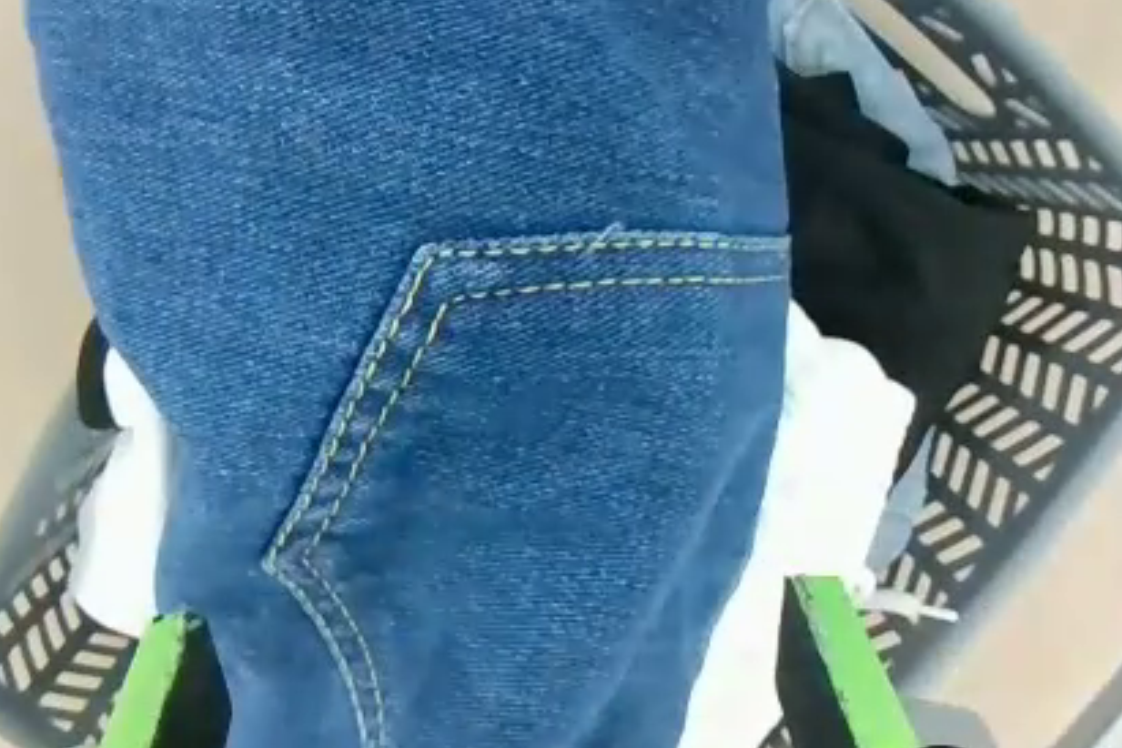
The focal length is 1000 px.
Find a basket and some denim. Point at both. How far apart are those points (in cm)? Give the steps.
Basket: pixel (1109, 288), depth: about 25.6 cm
Denim: pixel (408, 66), depth: about 12.4 cm
Offset in the image plane: about 18.2 cm
Depth offset = 25.6 - 12.4 = 13.2 cm
Distance = sqrt(offset in the image plane^2 + depth offset^2) = sqrt(18.2^2 + 13.2^2) = 22.5 cm
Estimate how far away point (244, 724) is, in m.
0.177
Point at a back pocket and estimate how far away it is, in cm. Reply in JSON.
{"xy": [509, 547], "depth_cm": 14.9}
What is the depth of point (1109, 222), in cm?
24.7
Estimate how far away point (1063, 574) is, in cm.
38.2
